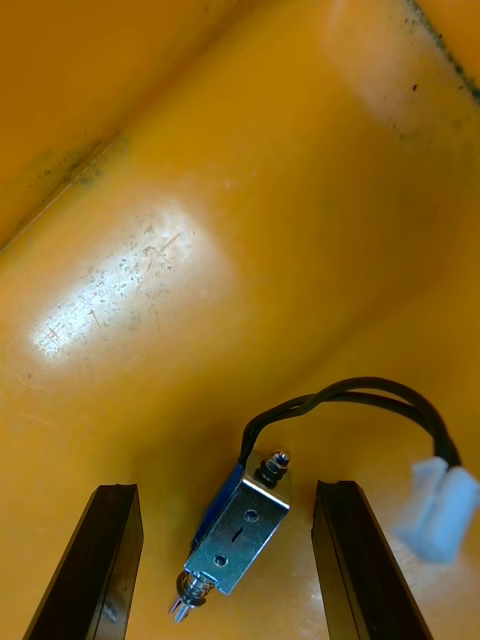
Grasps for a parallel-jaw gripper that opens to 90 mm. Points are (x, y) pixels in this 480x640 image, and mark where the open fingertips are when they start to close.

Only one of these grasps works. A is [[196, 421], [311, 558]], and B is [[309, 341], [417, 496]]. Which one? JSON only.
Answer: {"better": "A", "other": "misses"}

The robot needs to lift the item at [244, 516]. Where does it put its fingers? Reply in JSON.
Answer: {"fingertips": [[164, 497], [282, 562]]}

